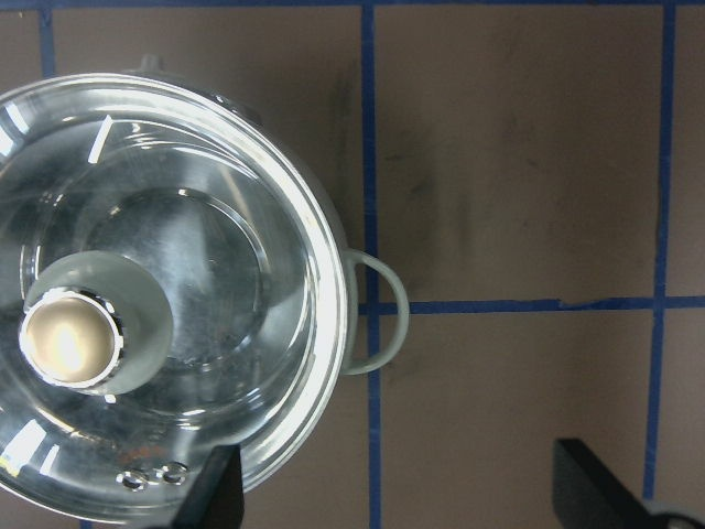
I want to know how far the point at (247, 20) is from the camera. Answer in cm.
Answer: around 38.0 cm
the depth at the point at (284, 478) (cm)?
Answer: around 42.9 cm
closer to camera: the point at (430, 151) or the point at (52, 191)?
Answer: the point at (52, 191)
